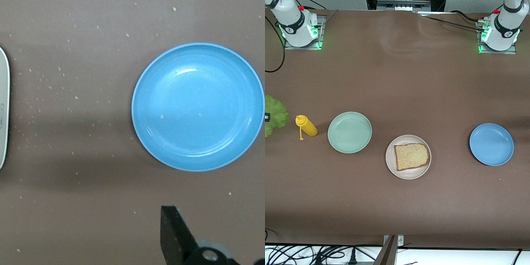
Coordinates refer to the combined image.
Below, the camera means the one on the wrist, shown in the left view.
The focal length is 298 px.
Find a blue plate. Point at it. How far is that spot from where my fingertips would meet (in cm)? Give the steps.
Where the fingertips would meet: at (74, 211), depth: about 16.4 cm
Blue plate: at (198, 106), depth: about 46.6 cm
Ahead = object depth - fingertip depth = 46.6 - 16.4 = 30.2 cm
Right of the fingertips: about 17.5 cm
Down from the fingertips: about -5.2 cm
Straight-line distance = sqrt(ahead^2 + right^2 + down^2) = sqrt(30.2^2 + 17.5^2 + (-5.2)^2) = 35.3 cm
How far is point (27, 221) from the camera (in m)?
0.52
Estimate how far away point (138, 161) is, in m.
0.49
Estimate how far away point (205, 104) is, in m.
0.47
